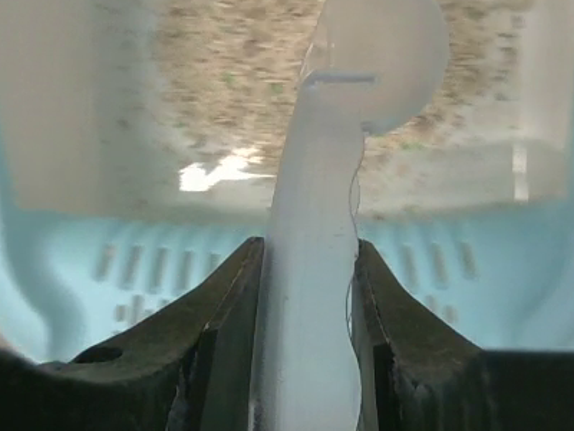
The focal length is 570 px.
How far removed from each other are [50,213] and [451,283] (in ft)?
0.644

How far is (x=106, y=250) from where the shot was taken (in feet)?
0.915

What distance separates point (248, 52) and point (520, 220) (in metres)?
0.189

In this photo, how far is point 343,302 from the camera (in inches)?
5.15

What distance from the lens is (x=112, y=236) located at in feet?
0.924

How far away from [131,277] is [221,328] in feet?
0.640

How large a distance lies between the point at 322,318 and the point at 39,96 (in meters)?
0.235

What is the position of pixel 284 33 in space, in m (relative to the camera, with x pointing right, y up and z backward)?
(-0.001, 0.109, -0.336)

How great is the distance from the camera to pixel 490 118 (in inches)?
13.23

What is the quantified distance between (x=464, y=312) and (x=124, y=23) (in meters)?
0.274

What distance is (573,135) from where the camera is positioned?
0.738 feet

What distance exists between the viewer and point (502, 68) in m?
0.331

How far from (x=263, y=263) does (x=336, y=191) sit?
2.8 centimetres

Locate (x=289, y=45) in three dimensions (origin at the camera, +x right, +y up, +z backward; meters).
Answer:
(0.001, 0.102, -0.336)

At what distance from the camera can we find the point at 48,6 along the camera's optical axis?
1.058 ft

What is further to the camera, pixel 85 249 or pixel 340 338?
pixel 85 249

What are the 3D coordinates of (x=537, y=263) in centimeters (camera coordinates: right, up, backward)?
(10.7, -2.1, -23.6)

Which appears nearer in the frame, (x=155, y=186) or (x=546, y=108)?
(x=546, y=108)

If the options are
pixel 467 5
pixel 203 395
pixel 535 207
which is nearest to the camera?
pixel 203 395

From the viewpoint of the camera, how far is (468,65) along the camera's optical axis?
0.333 metres

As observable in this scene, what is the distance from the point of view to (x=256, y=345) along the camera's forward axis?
0.421 ft

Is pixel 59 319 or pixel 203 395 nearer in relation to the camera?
pixel 203 395

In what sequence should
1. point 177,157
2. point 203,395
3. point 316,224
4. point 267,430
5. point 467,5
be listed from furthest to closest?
point 177,157 > point 467,5 > point 316,224 > point 267,430 > point 203,395
